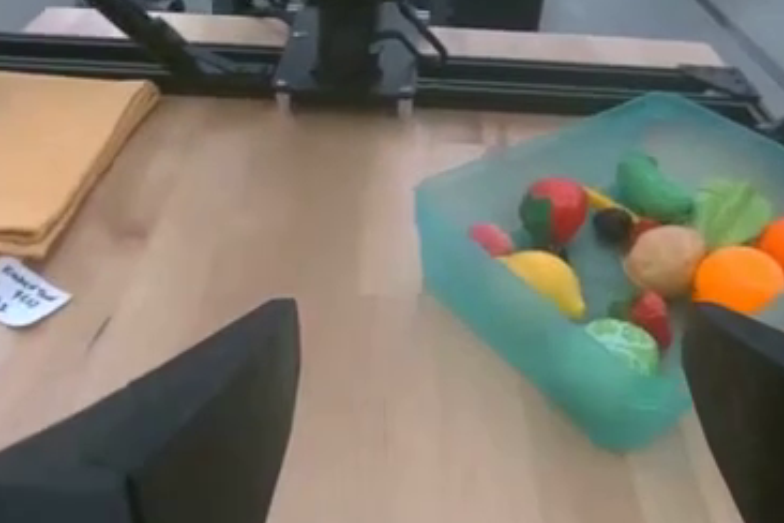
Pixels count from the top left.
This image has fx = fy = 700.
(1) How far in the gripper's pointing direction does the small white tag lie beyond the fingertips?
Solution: It's 27.0 centimeters.
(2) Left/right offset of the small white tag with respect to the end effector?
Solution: That's 24.9 centimeters to the left.
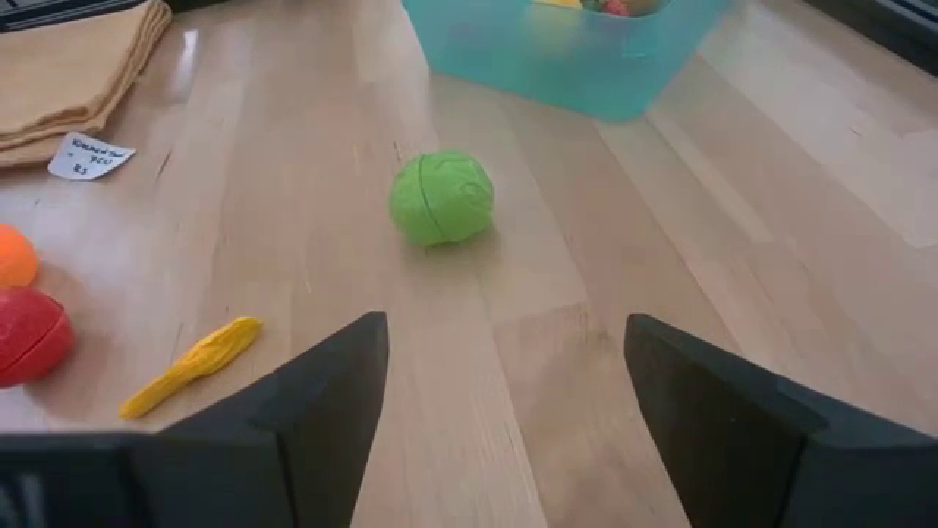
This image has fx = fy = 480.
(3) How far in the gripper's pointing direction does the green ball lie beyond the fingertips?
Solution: It's 12.9 centimeters.
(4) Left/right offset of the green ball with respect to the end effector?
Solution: That's 2.3 centimeters to the left.
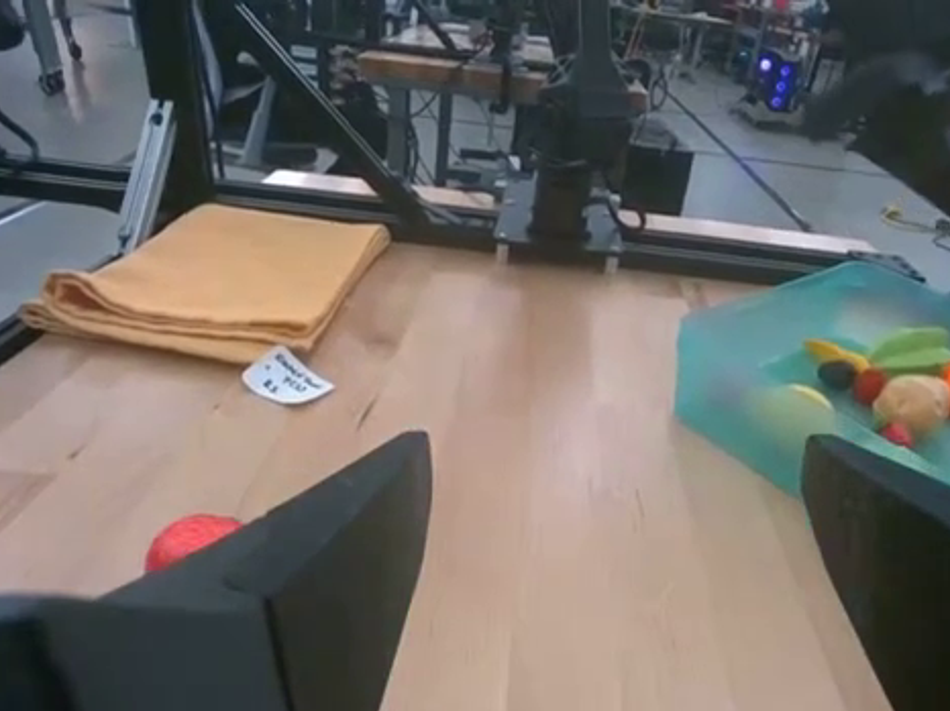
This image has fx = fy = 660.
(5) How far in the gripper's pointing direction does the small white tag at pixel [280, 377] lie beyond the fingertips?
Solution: It's 29.5 centimeters.
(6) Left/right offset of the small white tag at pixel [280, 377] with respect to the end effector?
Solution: That's 17.9 centimeters to the left.
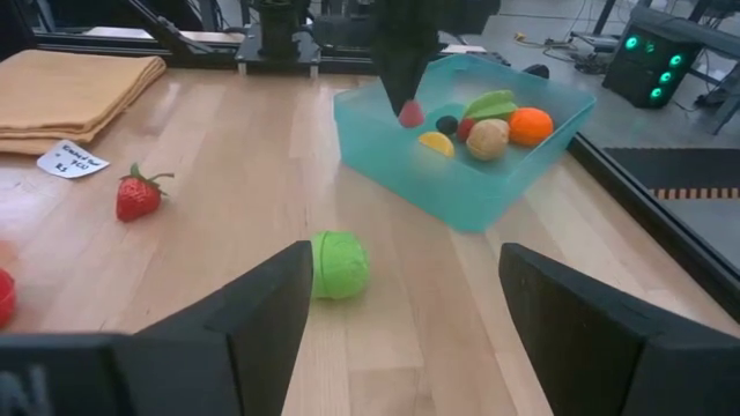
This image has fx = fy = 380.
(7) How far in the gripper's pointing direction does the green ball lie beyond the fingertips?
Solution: It's 12.7 centimeters.
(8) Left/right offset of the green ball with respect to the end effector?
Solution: That's 3.0 centimeters to the left.
